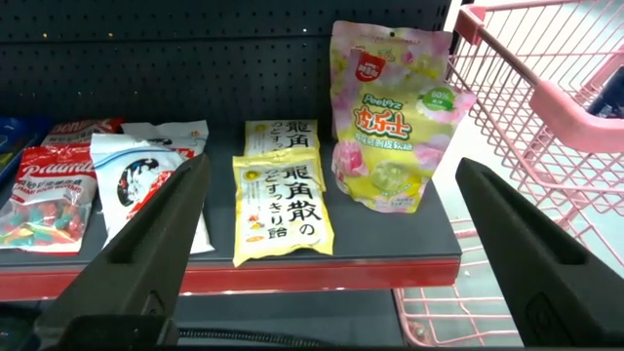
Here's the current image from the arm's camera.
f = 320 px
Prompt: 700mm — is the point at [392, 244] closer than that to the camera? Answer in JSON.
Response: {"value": true}

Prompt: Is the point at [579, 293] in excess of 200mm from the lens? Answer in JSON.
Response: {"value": false}

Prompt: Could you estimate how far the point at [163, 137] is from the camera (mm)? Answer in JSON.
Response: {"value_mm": 519}

